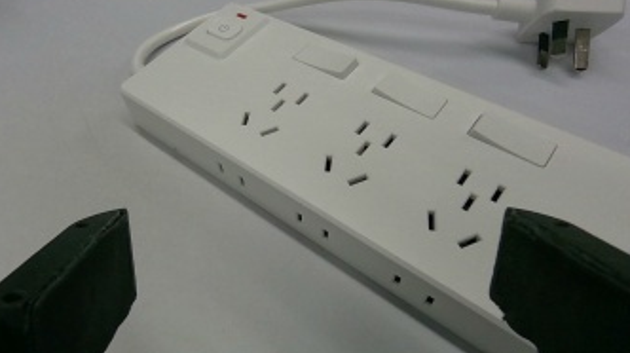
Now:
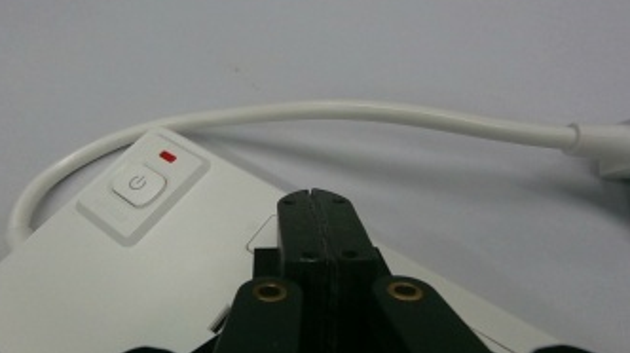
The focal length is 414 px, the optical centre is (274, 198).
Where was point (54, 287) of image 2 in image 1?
[177, 78]
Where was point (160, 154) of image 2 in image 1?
[237, 14]
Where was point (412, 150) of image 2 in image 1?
[399, 29]
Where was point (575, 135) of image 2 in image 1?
[497, 3]
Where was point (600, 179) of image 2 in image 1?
[519, 43]
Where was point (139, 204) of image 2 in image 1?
[226, 38]
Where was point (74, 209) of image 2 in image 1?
[184, 43]
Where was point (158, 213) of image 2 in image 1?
[238, 43]
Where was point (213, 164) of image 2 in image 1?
[271, 20]
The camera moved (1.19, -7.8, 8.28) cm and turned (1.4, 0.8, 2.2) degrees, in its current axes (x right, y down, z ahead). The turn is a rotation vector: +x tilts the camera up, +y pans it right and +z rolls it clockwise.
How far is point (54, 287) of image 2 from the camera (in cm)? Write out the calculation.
Match in image 1: (177, 78)
Lens distortion: small
Without the rotation = (177, 78) rotated by (-1.4, -0.8, -2.2) degrees = (167, 92)
Disparity in y = 92 − 287 = -195 px
Pixels from centre = 92 − 198 = -106 px
Depth = (focal length × move down − pixels from centre × move ahead) / disparity = (414 × (-7.8) − (-106) × 8.28) / (-195) = (-3229.2 − (-877.68)) / (-195) = -2351.52 / (-195) = 12.1 cm
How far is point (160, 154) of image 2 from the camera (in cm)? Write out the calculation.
Match in image 1: (237, 14)
Lens distortion: small
Without the rotation = (237, 14) rotated by (-1.4, -0.8, -2.2) degrees = (225, 27)
Disparity in y = 27 − 154 = -127 px
Pixels from centre = 27 − 198 = -171 px
Depth = (focal length × move down − pixels from centre × move ahead) / disparity = (414 × (-7.8) − (-171) × 8.28) / (-127) = (-3229.2 − (-1415.88)) / (-127) = -1813.32 / (-127) = 14.3 cm
